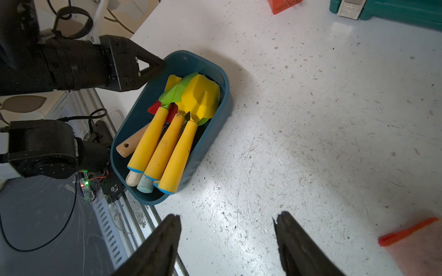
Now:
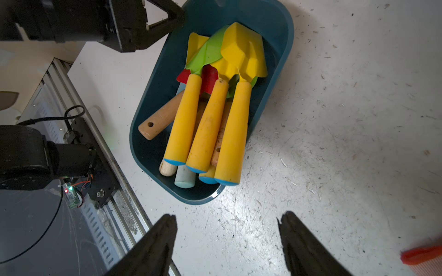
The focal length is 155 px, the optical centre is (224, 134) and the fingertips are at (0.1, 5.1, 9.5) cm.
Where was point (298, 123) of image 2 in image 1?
[293, 129]
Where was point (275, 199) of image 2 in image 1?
[273, 193]
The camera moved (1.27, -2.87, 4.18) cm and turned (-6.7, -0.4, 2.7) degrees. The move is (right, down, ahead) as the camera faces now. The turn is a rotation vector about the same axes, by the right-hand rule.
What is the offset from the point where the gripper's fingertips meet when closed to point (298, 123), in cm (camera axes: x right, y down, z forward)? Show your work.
Match in image 1: (293, 129)
Lens distortion: small
Corrected for the turn = (293, 129) rotated by (6.7, 0.4, -2.7) degrees = (294, 107)
Shift in y = 107 - 123 = -16 px
Pixels from centre = 107 - 134 = -27 px
Depth = (focal length * move down - pixels from centre * move ahead) / shift = (155 * (-2.87) - (-27) * 4.18) / (-16) = (-444.85 - (-112.86)) / (-16) = -331.99 / (-16) = 20.7 cm
Right of the camera = (x - centre x) * depth / focal length = (298 - 224) * 20.7 / 155 = 9.9 cm
Down from the camera = (y - centre y) * depth / focal length = (123 - 134) * 20.7 / 155 = -1.5 cm
Offset = (right, down, depth) - fingertips = (9.9, -1.5, 20.7) - (0.1, 5.1, 9.5) = (9.8, -6.6, 11.2) cm
Between the fingers? no
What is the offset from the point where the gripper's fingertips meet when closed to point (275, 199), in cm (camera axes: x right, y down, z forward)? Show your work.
Match in image 1: (273, 193)
Lens distortion: small
Corrected for the turn = (273, 193) rotated by (6.7, 0.4, -2.7) degrees = (275, 171)
Shift in y = 171 - 199 = -28 px
Pixels from centre = 171 - 134 = 37 px
Depth = (focal length * move down - pixels from centre * move ahead) / shift = (155 * (-2.87) - 37 * 4.18) / (-28) = (-444.85 - 154.66) / (-28) = -599.51 / (-28) = 21.4 cm
Right of the camera: about 7.1 cm
Down from the camera: about 8.4 cm
Offset = (right, down, depth) - fingertips = (7.1, 8.4, 21.4) - (0.1, 5.1, 9.5) = (7.0, 3.3, 11.9) cm
Between the fingers? no
